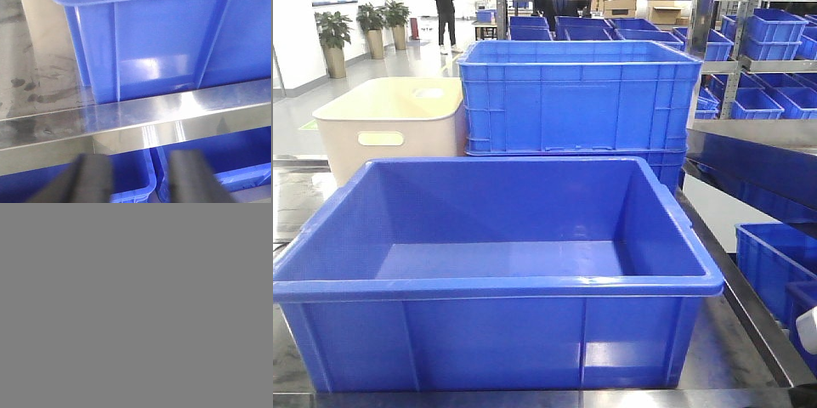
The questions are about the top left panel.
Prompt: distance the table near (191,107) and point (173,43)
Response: 8 cm

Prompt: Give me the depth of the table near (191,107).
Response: 32 cm

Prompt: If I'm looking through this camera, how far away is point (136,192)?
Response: 61 cm

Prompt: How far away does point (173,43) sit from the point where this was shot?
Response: 28 cm

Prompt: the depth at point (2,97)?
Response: 34 cm

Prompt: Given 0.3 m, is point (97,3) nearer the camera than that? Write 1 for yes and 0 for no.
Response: 1

